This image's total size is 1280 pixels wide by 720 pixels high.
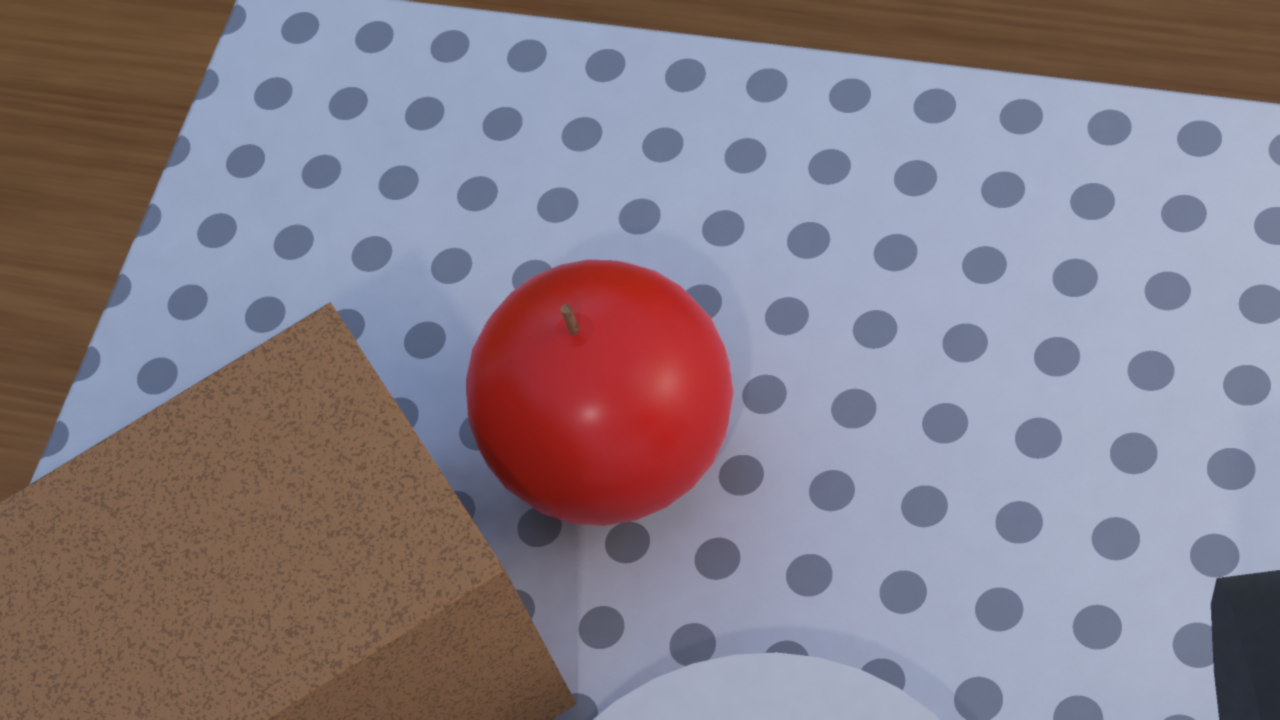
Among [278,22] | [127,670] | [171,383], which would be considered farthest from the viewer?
[278,22]

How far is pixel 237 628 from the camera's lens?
21.91 inches

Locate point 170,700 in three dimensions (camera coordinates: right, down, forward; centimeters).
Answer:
(-10.2, 7.4, 55.1)

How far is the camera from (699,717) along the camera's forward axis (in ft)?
1.923

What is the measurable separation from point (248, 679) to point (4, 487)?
1155 millimetres

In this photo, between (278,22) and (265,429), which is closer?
(265,429)

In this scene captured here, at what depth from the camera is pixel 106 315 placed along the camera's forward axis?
0.704 m

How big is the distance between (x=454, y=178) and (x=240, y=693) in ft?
0.666

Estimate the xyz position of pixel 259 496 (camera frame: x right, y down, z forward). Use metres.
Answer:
(-0.086, 0.031, 0.572)

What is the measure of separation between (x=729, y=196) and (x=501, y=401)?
0.374 feet

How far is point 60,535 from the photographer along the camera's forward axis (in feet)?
1.893

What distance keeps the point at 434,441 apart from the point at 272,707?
13.3 centimetres

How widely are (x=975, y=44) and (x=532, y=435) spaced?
1143mm

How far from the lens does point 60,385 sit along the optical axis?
66.48 inches

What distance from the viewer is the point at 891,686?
1.907ft

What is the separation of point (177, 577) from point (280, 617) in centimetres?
2.8

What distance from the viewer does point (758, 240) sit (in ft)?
2.222

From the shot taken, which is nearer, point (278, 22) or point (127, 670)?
point (127, 670)

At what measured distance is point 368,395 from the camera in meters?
0.581

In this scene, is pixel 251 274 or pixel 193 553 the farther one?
pixel 251 274

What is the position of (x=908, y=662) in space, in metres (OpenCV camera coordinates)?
(0.065, 0.073, 0.609)

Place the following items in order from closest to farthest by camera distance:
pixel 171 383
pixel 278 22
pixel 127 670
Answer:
pixel 127 670 < pixel 171 383 < pixel 278 22

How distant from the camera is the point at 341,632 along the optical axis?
55.1 centimetres
